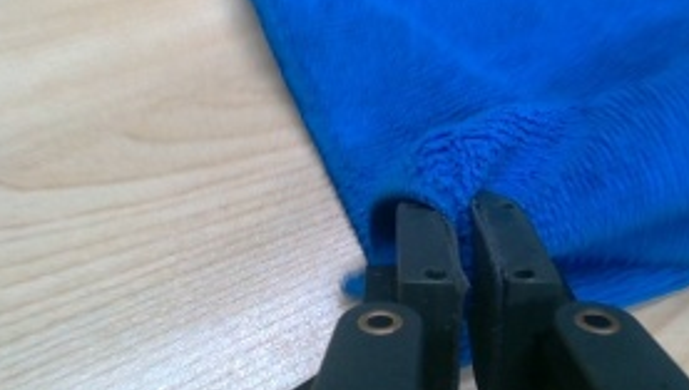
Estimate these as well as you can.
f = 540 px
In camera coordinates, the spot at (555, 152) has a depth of 0.12m.
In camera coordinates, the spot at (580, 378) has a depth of 0.06m.
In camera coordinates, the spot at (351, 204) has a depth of 0.13m.
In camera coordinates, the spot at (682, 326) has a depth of 0.13m.
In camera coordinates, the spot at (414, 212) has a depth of 0.10m.
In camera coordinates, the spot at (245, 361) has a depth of 0.12m.
